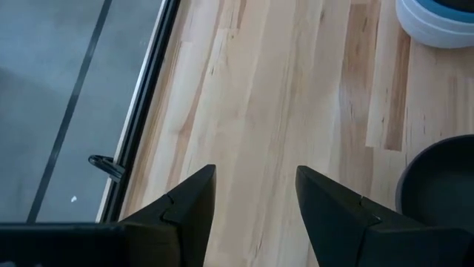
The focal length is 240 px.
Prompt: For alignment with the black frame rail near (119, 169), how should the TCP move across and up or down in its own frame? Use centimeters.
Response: 20.9 left, 13.3 down

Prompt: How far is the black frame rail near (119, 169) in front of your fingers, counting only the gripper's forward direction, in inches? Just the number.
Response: 10.1

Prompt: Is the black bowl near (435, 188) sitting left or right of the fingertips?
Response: right

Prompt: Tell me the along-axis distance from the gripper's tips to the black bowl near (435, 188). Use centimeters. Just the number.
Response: 14.1

